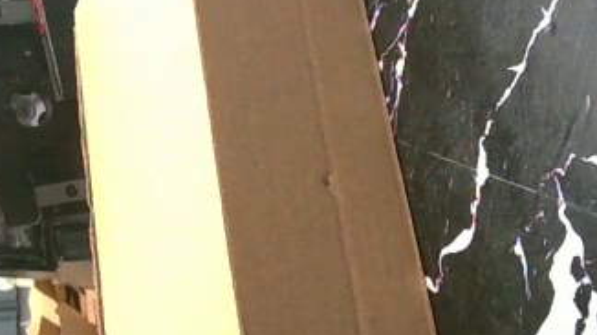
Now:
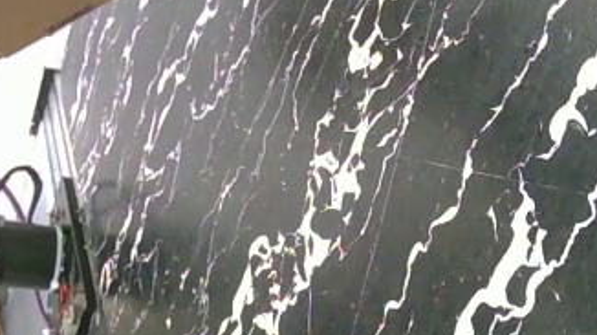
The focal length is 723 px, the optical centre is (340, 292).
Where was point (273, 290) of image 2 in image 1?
hidden
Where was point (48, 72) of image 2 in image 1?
hidden
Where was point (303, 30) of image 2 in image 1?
out of view
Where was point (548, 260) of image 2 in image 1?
out of view
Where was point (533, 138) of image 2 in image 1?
[576, 124]
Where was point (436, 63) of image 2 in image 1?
out of view
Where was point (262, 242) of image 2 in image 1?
hidden
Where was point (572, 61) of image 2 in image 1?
out of view
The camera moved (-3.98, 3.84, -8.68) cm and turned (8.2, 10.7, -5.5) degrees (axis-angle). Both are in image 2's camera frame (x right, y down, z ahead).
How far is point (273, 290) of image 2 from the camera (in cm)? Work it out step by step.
Match in image 1: hidden, so can't triangulate
Estimated depth ≈ 34.2 cm
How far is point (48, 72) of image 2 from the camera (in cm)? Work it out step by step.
Match in image 1: hidden, so can't triangulate
Estimated depth ≈ 86.9 cm
